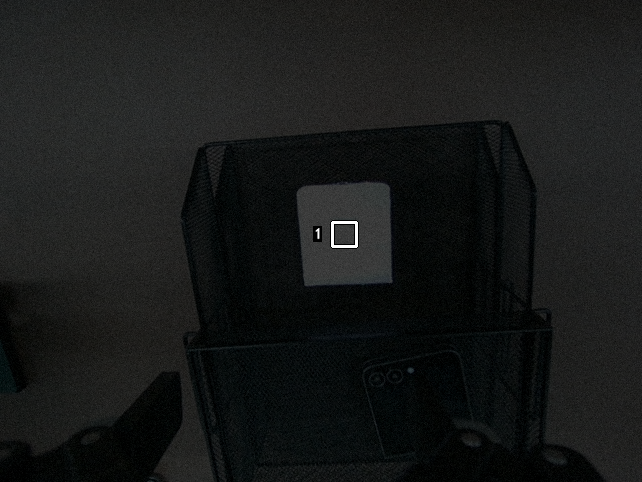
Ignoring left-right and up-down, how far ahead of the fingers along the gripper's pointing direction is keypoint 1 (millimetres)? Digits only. 154
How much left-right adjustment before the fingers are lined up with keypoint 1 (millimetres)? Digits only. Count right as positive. 29
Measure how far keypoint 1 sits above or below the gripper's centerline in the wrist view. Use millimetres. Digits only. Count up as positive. 49
